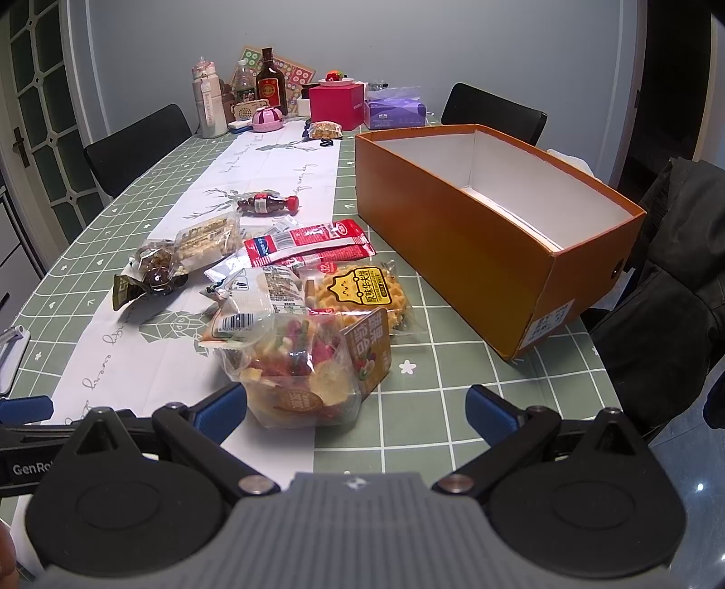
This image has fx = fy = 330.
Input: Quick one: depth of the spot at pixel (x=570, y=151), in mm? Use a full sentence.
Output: The depth of the spot at pixel (x=570, y=151) is 1087 mm.
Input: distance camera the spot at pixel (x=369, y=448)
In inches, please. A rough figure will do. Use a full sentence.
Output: The depth of the spot at pixel (x=369, y=448) is 9 in.
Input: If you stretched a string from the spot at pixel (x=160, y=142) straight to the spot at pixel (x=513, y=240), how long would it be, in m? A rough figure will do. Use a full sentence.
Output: The distance separating the spot at pixel (x=160, y=142) and the spot at pixel (x=513, y=240) is roughly 1.03 m.
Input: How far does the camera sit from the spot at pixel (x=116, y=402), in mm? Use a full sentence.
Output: From where the picture was taken, the spot at pixel (x=116, y=402) is about 250 mm away.
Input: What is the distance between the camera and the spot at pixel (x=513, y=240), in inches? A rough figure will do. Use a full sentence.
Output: From the lens, the spot at pixel (x=513, y=240) is about 9 in away.
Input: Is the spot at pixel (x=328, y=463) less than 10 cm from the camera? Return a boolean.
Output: false
